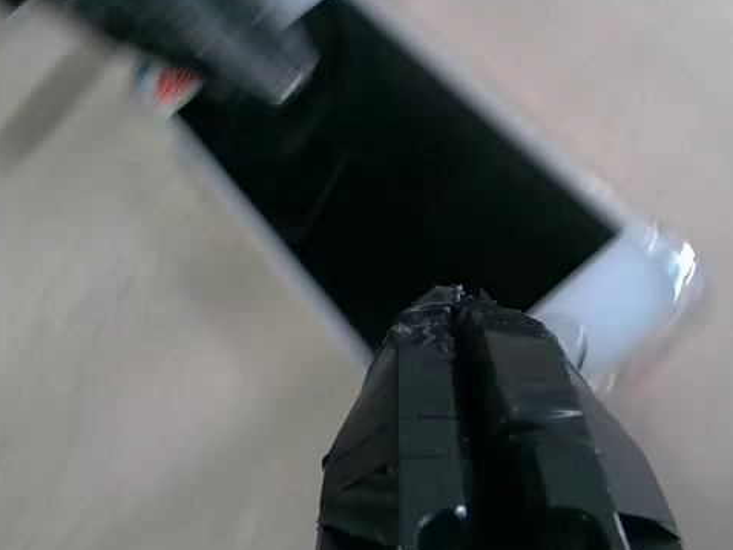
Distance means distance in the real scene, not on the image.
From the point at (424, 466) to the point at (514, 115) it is 3.0 in.
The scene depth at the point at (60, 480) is 4.5 in.
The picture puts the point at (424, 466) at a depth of 2.3 in.
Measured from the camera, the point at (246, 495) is 4.1 in away.
